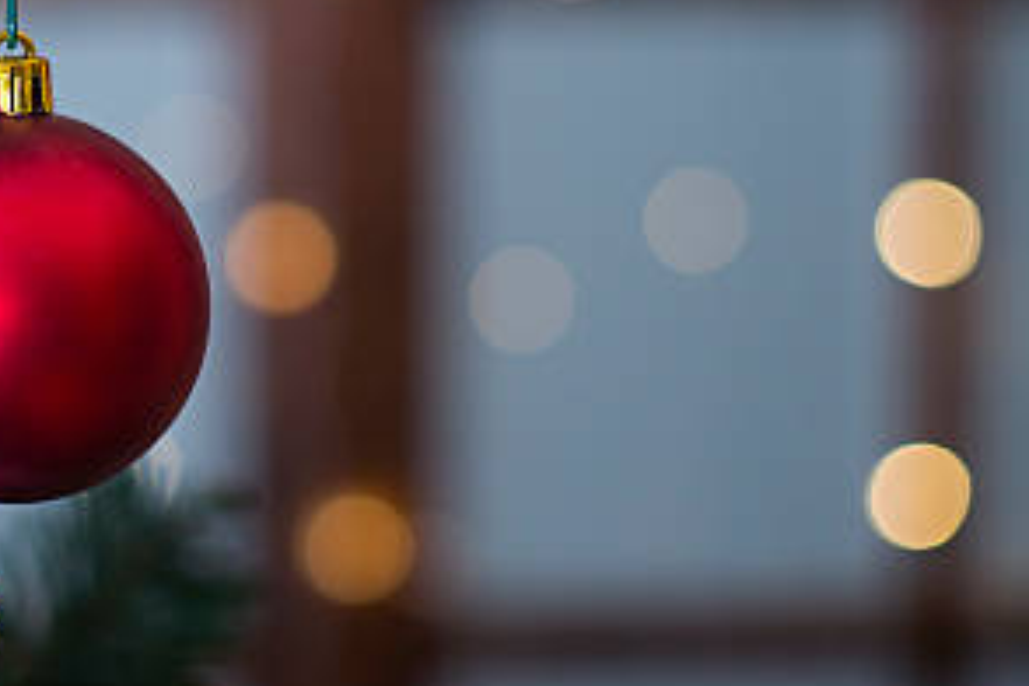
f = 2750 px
> Tell me the distance from the camera to the red christmas ball ornament at pixel (12, 299).
roughly 44.6 cm
